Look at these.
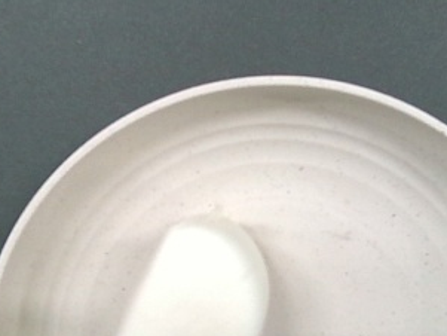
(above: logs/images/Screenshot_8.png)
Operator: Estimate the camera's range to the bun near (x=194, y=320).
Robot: 20.1 cm
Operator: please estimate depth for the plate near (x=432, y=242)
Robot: 20.0 cm
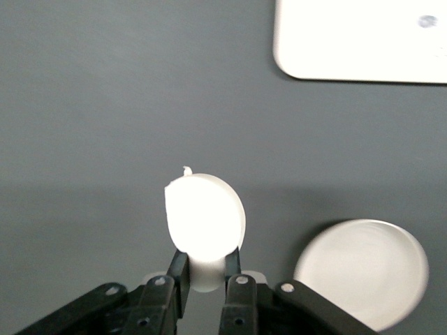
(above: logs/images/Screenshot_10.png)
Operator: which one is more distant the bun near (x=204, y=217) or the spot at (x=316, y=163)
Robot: the spot at (x=316, y=163)
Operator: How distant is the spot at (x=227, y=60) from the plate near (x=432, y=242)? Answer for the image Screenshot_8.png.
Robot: 9.7 cm
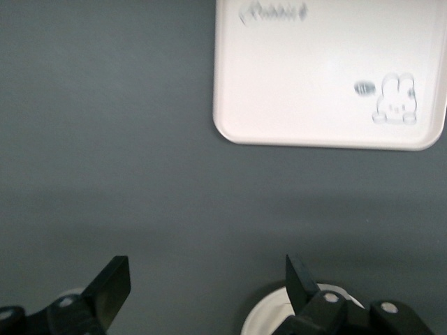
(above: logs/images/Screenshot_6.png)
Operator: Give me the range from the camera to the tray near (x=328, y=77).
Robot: 36.3 cm
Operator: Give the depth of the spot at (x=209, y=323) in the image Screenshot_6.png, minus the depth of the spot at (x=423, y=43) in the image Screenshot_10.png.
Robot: 6.1 cm
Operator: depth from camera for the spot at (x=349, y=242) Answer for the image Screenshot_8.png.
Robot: 20.4 cm
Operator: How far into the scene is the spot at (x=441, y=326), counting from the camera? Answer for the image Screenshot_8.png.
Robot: 20.0 cm
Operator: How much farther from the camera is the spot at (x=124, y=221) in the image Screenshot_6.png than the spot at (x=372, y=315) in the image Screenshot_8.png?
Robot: 20.4 cm
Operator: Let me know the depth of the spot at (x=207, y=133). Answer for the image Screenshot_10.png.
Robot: 38.8 cm
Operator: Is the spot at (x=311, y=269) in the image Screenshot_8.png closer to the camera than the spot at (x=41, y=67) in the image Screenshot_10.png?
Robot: yes
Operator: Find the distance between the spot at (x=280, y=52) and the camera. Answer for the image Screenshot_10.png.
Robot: 36.2 cm
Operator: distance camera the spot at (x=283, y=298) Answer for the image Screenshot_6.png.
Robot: 39.9 cm
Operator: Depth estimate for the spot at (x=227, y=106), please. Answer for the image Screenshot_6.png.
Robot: 37.3 cm
